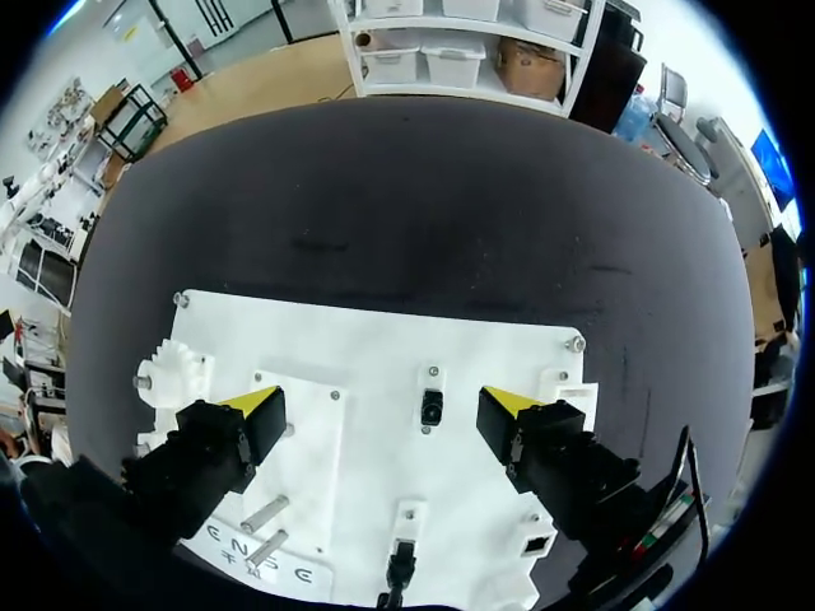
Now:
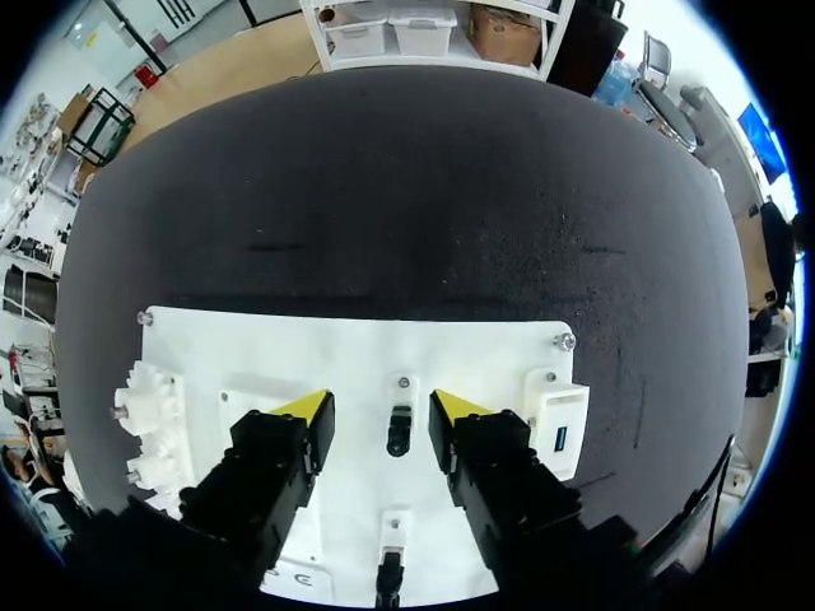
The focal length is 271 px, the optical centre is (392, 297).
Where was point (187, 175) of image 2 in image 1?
[232, 173]
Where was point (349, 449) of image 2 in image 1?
[374, 435]
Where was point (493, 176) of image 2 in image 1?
[516, 199]
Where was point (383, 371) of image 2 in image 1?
[414, 361]
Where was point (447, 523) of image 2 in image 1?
[461, 517]
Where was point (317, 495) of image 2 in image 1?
[334, 483]
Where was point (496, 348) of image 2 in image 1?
[515, 346]
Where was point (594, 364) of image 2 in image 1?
[602, 369]
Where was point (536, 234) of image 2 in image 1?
[552, 252]
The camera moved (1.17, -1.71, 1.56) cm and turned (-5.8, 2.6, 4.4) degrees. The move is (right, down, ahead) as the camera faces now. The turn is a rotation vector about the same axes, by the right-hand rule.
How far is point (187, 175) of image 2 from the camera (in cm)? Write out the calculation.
In image 1: (232, 173)
Lens distortion: too large to triangulate
Estimated depth ≈ 17.1 cm
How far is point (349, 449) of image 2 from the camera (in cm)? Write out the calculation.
In image 1: (374, 435)
Lens distortion: too large to triangulate
Estimated depth ≈ 12.2 cm
